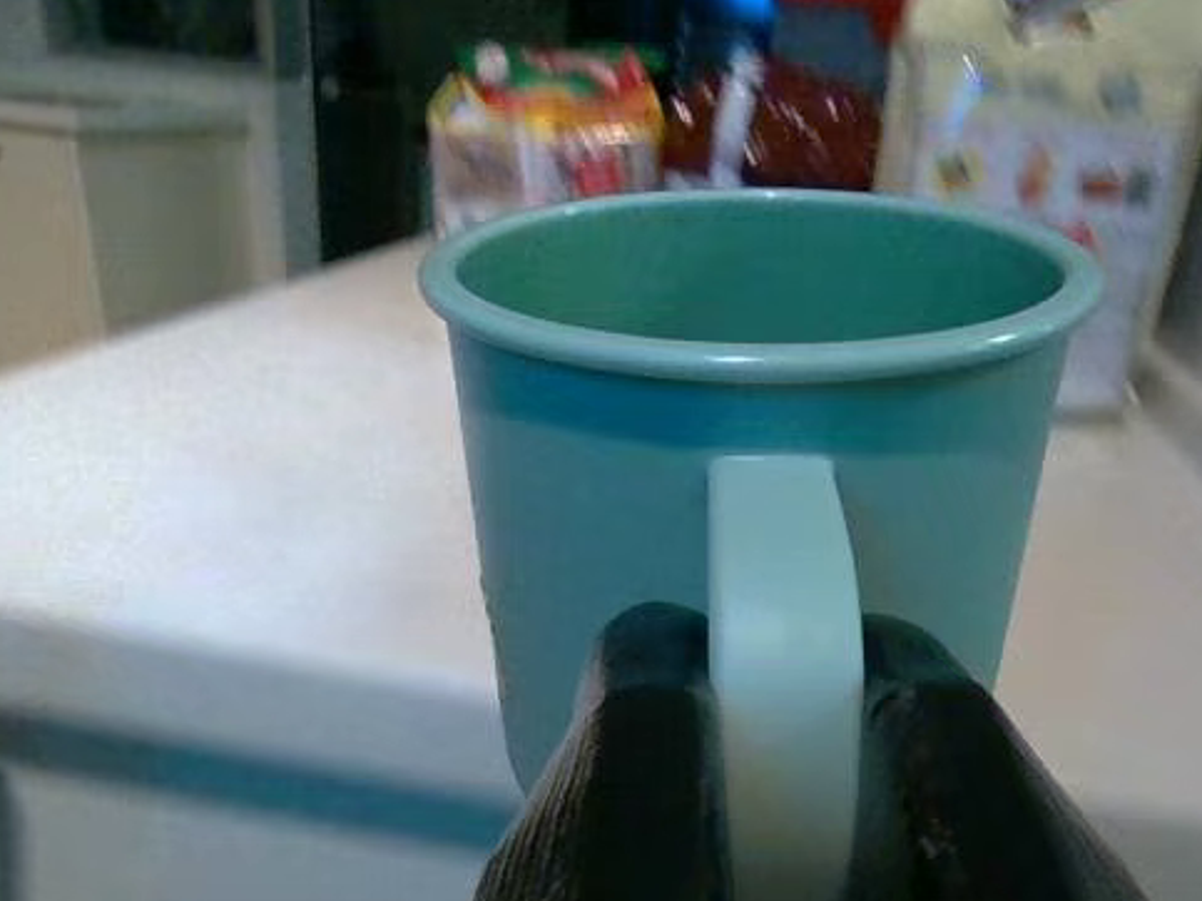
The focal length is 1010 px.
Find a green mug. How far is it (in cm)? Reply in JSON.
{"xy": [760, 406], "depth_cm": 9.6}
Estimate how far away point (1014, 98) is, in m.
0.480
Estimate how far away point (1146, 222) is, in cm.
49.5
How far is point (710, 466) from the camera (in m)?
0.100
